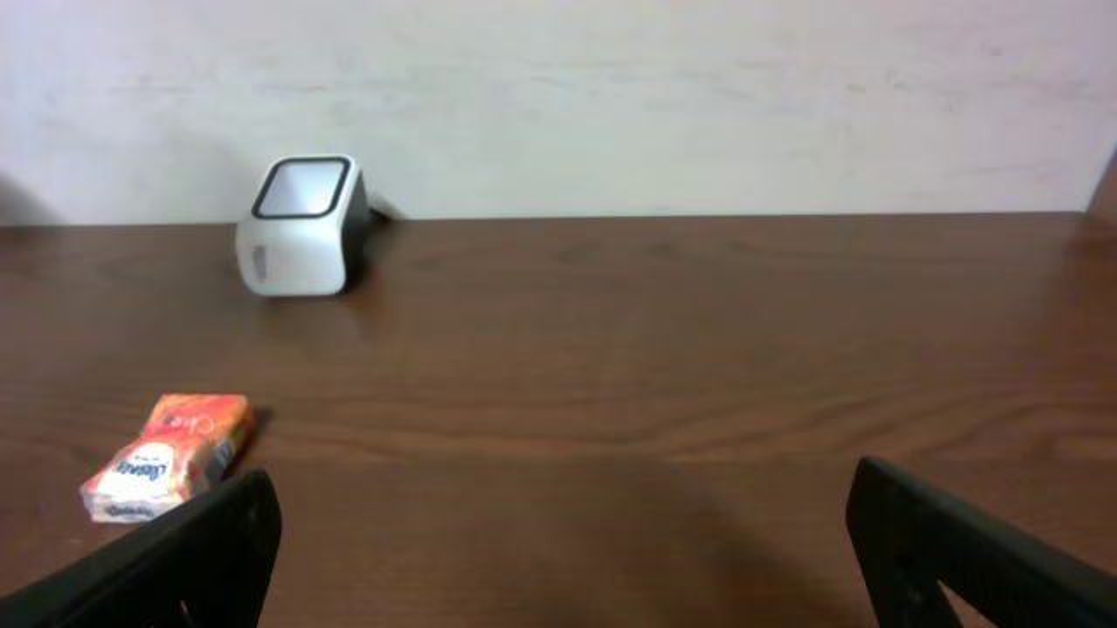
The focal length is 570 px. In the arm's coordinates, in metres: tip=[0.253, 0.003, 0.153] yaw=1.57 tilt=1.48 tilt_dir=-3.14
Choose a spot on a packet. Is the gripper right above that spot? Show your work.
Packet: pixel (170, 457)
Where the gripper would land: below the image
Offset right in the image ≈ -0.197 m
Offset up in the image ≈ 0.140 m
Image right, in the arm's axes = (cos(yaw), sin(yaw)) = (cos(1.57), sin(1.57)) = (0.001, 1.000)
Image up, in the arm's axes = (-sin(yaw), cos(yaw)) = (-1.000, 0.001)
Move = offset right · image right + offset up · image up = -0.197 · (0.001, 1.000) + 0.140 · (-1.000, 0.001) = (-0.140, -0.197) m
New position = tip + move = (0.253, 0.003) + (-0.140, -0.197) = (0.113, -0.194) m
Distance to move = √((-0.140)² + (-0.197)²) = 0.242 m
Lined up (within 0.02 m)? 0.242 ≥ 0.02, so no
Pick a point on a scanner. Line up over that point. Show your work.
Scanner: pixel (301, 227)
Where the gripper would land: below the image
Offset right in the image ≈ -0.209 m
Offset up in the image ≈ 0.360 m
Image right, in the arm's axes = (cos(yaw), sin(yaw)) = (cos(1.57), sin(1.57)) = (0.001, 1.000)
Image up, in the arm's axes = (-sin(yaw), cos(yaw)) = (-1.000, 0.001)
Move = offset right · image right + offset up · image up = -0.209 · (0.001, 1.000) + 0.360 · (-1.000, 0.001) = (-0.360, -0.209) m
New position = tip + move = (0.253, 0.003) + (-0.360, -0.209) = (-0.107, -0.206) m
Distance to move = √((-0.360)² + (-0.209)²) = 0.416 m
Already lined up (within 0.02 m)? 0.416 ≥ 0.02, so no
